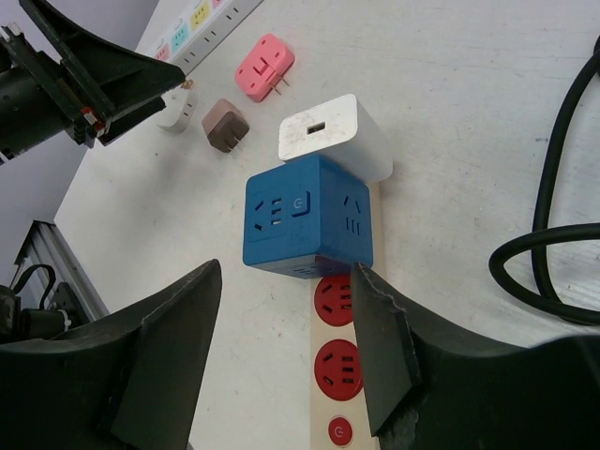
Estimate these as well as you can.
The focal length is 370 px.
A tight bounding box around the brown plug near (226, 126) must grow to also include the white charger near (338, 130). Which side edge has to be pushed outward, the left or right one? -> right
If a finger tracing straight across the picture must touch the white charger near (338, 130) before the brown plug near (226, 126), does it start from the right or left? -> right
With y growing downward, would a filter keeping objects whose y is greater than the y of the pink adapter near (269, 60) keep the white charger near (338, 130)? -> yes
Moving the white charger near (338, 130) and the brown plug near (226, 126) only sideways so that one eclipses the other as seen from the camera, which does the eclipsing, the brown plug near (226, 126) or the white charger near (338, 130)? -> the white charger
